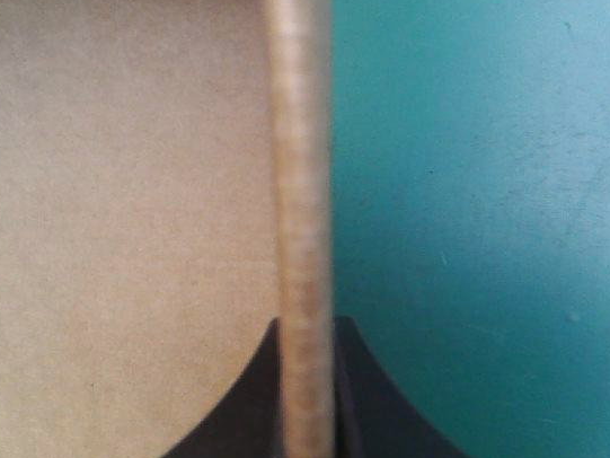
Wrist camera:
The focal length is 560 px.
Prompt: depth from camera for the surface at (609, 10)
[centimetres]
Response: 32.1 cm.

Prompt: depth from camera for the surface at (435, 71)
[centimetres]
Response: 37.2 cm.

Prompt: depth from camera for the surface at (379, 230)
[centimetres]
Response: 37.0 cm.

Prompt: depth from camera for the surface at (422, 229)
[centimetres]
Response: 35.5 cm.

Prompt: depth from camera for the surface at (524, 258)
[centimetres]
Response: 31.9 cm.

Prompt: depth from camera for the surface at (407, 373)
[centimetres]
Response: 34.1 cm.

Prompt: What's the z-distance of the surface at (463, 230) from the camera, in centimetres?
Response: 34.0 cm.

